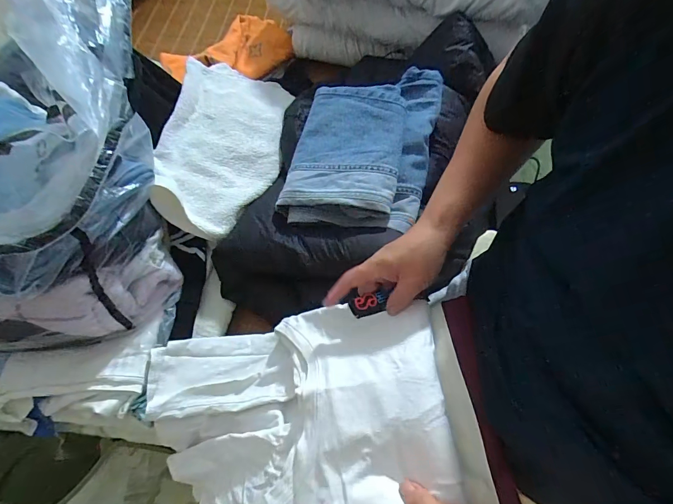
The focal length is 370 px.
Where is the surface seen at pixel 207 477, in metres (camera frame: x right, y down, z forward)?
(-0.166, 0.290, 0.471)

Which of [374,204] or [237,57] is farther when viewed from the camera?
[237,57]

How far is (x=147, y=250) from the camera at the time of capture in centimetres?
47.5

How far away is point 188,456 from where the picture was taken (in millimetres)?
480

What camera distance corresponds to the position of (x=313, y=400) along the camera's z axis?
15.07 inches

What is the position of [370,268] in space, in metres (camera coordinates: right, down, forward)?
(0.037, 0.018, 0.392)

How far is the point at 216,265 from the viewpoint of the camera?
21.06 inches

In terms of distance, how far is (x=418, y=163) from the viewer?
51.2 cm

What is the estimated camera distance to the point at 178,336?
49.1 centimetres

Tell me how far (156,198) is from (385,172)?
30.1 centimetres

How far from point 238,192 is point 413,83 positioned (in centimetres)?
31.2

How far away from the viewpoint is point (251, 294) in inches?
21.50

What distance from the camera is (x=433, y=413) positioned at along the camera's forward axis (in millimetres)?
336

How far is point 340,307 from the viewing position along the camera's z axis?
0.436m

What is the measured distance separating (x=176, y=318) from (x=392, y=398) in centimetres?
31.8

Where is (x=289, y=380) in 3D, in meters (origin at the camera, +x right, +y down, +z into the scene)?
(-0.057, 0.158, 0.449)

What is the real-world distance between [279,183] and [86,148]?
0.356 meters

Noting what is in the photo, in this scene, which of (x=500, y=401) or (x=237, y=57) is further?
(x=237, y=57)

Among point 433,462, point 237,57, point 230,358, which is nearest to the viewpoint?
point 433,462

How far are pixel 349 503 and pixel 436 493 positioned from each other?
0.081 metres

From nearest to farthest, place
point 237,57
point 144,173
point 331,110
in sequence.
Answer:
point 144,173
point 331,110
point 237,57

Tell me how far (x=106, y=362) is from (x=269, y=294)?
222mm
